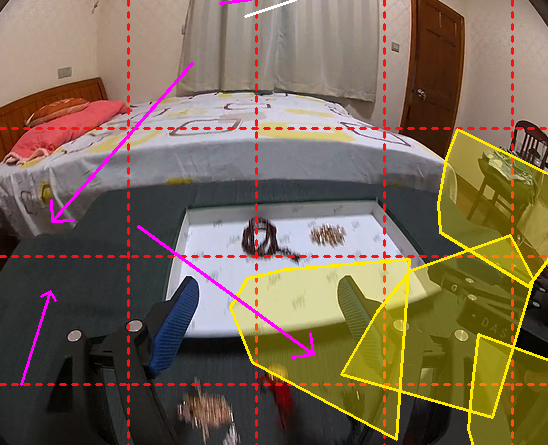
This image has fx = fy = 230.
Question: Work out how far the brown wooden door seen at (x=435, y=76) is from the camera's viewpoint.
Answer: Depth: 146 cm.

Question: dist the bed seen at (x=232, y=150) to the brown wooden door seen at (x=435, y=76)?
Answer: Close to 233 cm.

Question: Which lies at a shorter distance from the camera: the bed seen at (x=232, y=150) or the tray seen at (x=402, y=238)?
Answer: That would be the tray.

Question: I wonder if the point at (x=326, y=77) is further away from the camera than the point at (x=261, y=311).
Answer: Yes.

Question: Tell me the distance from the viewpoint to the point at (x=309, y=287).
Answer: It's 26 cm away.

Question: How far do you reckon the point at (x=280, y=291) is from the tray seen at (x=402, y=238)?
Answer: My estimate is 20 cm.

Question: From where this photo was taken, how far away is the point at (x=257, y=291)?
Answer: Its depth is about 25 cm.

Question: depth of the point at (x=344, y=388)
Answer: 16 cm or so.

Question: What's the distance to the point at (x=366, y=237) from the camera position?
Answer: It's roughly 34 cm from the lens.

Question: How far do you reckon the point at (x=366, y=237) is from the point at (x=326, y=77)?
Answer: It's about 167 cm.

